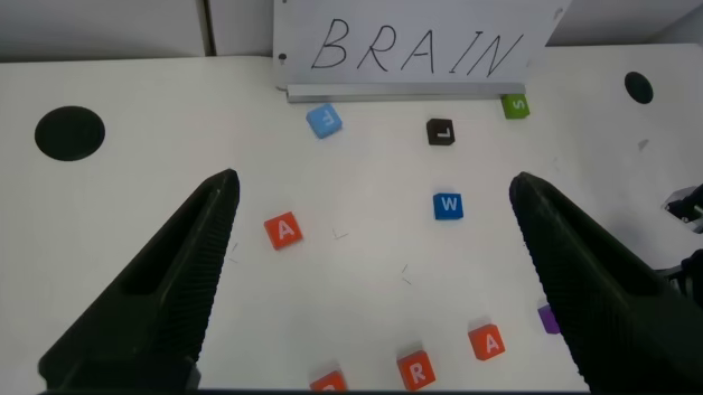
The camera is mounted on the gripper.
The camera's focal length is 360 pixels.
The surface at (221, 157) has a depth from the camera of 15.1 in.
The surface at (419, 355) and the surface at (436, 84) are 12.7 in apart.
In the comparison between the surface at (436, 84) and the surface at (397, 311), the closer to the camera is the surface at (397, 311).
